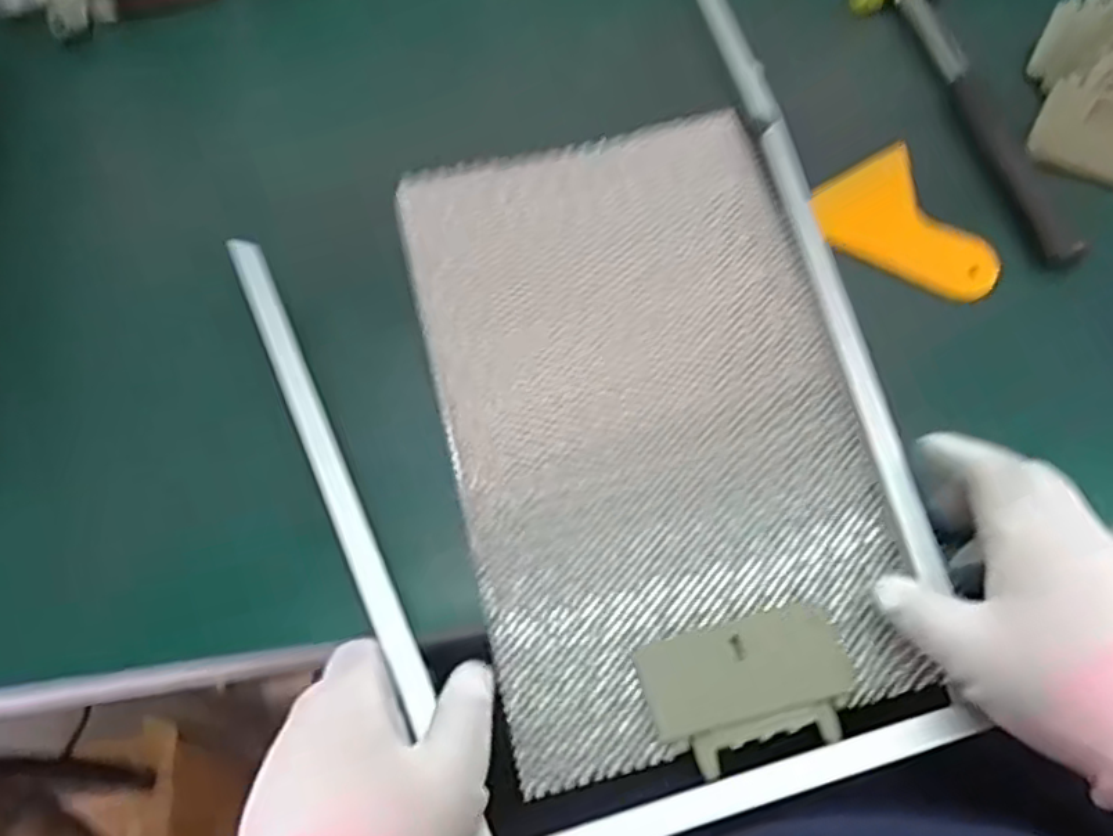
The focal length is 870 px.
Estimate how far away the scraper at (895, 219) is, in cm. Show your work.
Endpoints: (856, 164), (974, 302)
Actual size ≈ 10.0 cm
Size in the image = √((974 − 856)² + (302 − 164)²) = 182 px
Distance = focal length × actual size ÷ size in the image = 870 × 10.0 ÷ 182 = 47.8 cm
